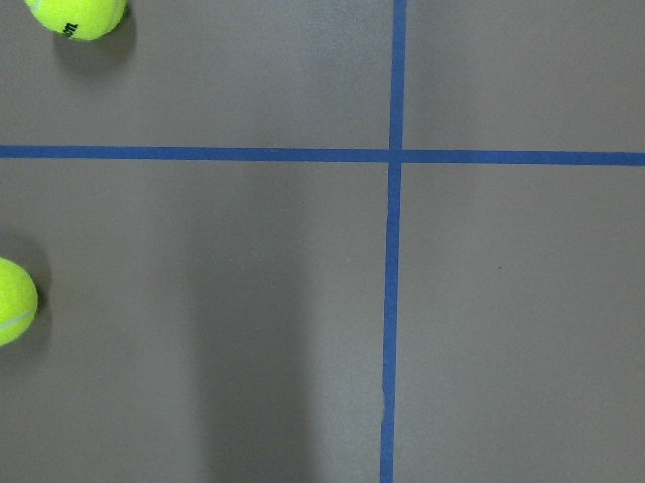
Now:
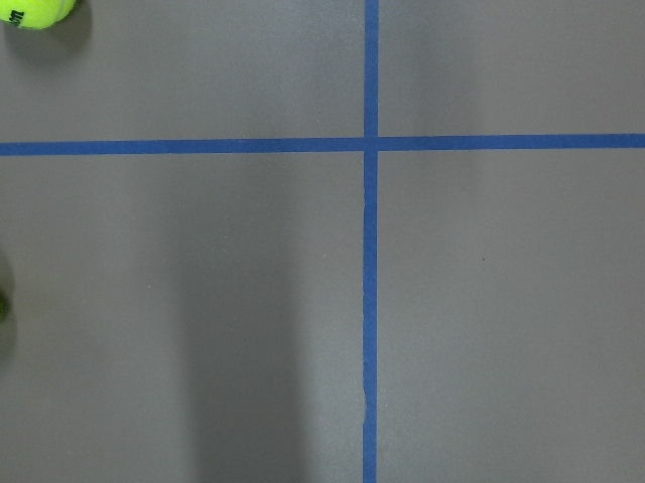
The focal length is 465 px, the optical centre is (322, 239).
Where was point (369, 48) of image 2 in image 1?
[396, 67]
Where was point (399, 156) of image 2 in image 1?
[422, 168]
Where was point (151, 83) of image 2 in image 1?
[190, 93]
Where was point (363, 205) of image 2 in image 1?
[386, 213]
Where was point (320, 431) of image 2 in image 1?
[340, 429]
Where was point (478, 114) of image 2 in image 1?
[497, 130]
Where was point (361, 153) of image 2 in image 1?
[385, 164]
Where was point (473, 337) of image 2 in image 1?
[488, 342]
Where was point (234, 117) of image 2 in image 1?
[267, 127]
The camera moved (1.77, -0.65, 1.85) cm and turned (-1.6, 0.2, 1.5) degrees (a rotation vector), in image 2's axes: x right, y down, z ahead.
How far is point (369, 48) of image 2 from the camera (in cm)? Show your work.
Same point in image 1: (396, 67)
Lens distortion: small
Corrected for the turn = (396, 67) rotated by (1.6, -0.2, -1.5) degrees = (390, 50)
Shift in x = 390 - 369 = 21 px
Pixels from centre = 390 - 322 = 68 px
Depth = (focal length · move right - pixels from centre · move ahead) / shift = (465 · 1.77 - 68 · 1.85) / 21 = (823.05 - 125.8) / 21 = 697.25 / 21 = 33.2 cm
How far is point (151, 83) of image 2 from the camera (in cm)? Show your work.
Same point in image 1: (190, 93)
Lens distortion: small
Corrected for the turn = (190, 93) rotated by (1.6, -0.2, -1.5) degrees = (183, 82)
Shift in x = 183 - 151 = 32 px
Pixels from centre = 183 - 322 = -139 px
Depth = (focal length · move right - pixels from centre · move ahead) / shift = (465 · 1.77 - (-139) · 1.85) / 32 = (823.05 - (-257.15)) / 32 = 1080.2 / 32 = 33.8 cm
